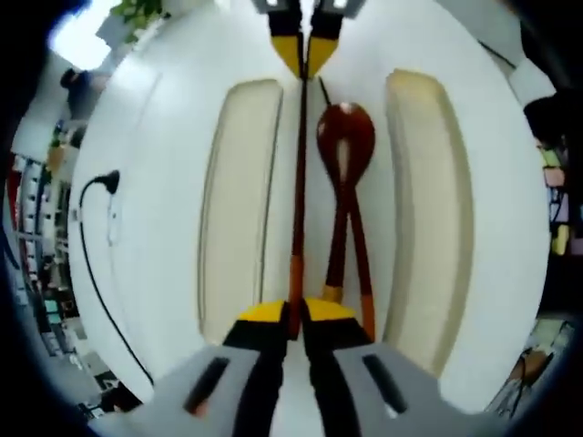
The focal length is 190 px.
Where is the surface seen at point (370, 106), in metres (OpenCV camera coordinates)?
(0.056, -0.083, 0.121)

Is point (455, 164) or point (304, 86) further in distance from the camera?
point (304, 86)

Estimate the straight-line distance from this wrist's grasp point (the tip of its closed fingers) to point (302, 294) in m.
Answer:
0.009

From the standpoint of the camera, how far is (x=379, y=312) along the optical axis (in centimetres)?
10.7

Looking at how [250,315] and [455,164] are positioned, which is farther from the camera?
[455,164]

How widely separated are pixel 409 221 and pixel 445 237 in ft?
0.11

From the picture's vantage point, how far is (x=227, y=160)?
139 millimetres

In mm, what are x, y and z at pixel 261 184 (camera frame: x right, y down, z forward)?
(-25, -22, 131)

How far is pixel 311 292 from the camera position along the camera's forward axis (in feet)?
0.39

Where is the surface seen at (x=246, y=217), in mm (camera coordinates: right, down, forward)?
(-36, 1, 131)

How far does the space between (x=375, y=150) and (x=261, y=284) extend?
0.397ft

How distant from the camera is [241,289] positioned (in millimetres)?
127

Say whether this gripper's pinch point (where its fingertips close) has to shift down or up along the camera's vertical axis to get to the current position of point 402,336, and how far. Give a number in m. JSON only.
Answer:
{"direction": "down", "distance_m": 0.035}

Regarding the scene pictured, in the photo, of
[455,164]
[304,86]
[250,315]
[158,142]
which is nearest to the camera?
[250,315]

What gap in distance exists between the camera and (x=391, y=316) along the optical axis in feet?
0.34

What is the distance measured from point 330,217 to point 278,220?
34mm

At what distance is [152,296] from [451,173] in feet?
0.97

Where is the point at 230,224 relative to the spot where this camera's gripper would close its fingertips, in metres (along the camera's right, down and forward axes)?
(-0.045, -0.044, 0.009)

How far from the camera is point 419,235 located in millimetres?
106

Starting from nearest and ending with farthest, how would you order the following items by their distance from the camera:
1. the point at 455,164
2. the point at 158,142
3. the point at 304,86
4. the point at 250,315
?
the point at 250,315
the point at 455,164
the point at 304,86
the point at 158,142

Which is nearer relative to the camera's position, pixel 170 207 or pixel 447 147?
pixel 447 147

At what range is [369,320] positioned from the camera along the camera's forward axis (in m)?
0.10

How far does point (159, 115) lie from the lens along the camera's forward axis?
17.1 cm

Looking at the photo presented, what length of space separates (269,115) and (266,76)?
51 millimetres

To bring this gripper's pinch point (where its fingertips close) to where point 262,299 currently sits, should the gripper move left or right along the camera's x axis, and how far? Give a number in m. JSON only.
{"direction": "left", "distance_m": 0.021}

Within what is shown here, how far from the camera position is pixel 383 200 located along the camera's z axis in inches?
4.47

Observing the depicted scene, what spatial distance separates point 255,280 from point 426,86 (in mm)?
203
